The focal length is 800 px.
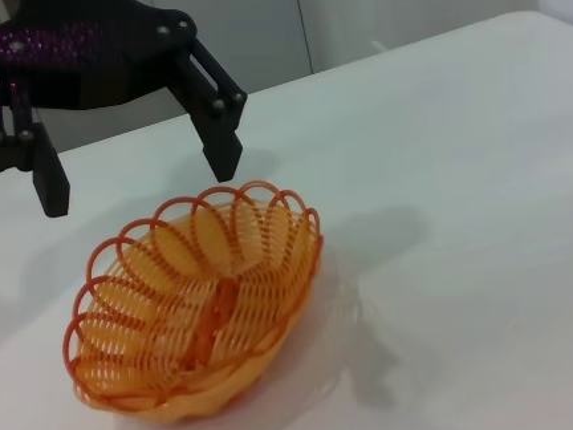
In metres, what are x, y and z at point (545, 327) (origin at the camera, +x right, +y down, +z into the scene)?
(0.142, 0.061, 0.443)

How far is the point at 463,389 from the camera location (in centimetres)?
41.5

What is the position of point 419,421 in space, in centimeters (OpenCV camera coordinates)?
(6.6, 10.3, 40.2)

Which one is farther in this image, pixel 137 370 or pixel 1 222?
pixel 1 222

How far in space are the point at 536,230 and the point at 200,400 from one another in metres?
0.251

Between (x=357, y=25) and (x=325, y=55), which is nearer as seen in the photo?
(x=357, y=25)

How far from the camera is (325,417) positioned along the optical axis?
0.415 meters

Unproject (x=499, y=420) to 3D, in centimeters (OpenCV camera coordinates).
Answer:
(10.4, 10.0, 39.4)

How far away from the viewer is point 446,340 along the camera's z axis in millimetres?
448

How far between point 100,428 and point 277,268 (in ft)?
0.432

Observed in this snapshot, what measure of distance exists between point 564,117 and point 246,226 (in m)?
0.298

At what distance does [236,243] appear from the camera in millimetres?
491

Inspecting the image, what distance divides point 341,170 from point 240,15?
1.285 m

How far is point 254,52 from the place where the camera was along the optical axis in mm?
1882

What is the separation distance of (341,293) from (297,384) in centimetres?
8.0

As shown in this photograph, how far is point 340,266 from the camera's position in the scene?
0.525 metres

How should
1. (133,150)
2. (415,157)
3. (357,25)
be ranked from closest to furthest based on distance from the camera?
(415,157)
(133,150)
(357,25)

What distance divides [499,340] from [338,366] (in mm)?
89

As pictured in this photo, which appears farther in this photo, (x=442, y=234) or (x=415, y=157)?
(x=415, y=157)

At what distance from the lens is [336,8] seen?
1580mm

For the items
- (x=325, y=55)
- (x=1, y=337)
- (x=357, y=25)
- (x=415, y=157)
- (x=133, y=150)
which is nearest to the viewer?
(x=1, y=337)

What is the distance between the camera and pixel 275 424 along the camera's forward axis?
0.417 metres

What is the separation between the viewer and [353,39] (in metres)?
1.550
